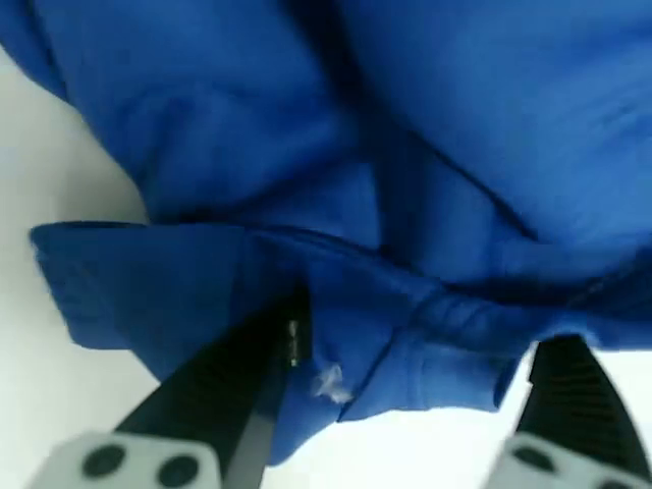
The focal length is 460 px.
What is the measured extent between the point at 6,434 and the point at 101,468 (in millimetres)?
113

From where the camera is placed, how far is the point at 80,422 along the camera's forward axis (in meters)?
0.148

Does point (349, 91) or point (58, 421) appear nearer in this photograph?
point (349, 91)

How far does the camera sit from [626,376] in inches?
5.43

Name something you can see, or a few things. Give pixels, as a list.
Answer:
- blue shirt [428,143]

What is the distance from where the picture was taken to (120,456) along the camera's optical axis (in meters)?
0.072

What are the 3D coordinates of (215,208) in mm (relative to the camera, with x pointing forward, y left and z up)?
(117, 31, 9)

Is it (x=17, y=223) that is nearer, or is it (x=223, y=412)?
(x=223, y=412)

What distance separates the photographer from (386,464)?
0.497 feet

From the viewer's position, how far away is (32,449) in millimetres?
153

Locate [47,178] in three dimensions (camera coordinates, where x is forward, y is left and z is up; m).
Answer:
(0.121, 0.076, 0.017)

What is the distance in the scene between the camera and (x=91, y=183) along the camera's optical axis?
12.2 cm

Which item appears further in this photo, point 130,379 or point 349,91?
point 130,379

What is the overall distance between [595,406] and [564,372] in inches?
0.41

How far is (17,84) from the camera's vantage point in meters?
0.113

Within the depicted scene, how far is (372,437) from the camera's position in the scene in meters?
0.150

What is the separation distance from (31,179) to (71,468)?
8.3cm

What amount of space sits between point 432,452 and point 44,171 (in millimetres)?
141
